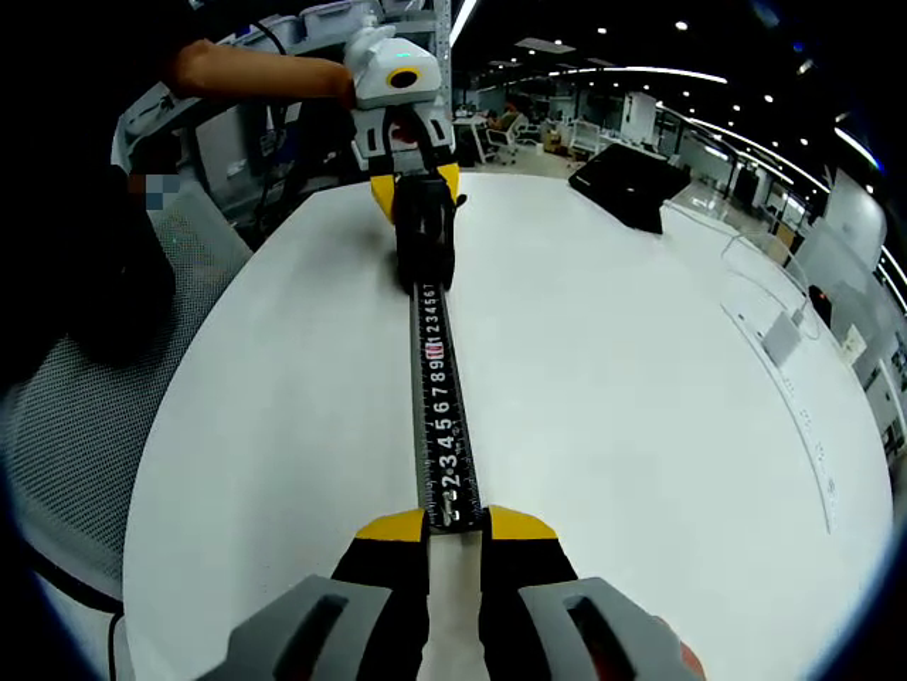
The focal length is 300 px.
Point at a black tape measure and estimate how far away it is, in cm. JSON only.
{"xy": [448, 495], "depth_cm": 11.8}
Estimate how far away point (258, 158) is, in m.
1.655
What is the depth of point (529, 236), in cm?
31.4
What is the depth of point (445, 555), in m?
0.113
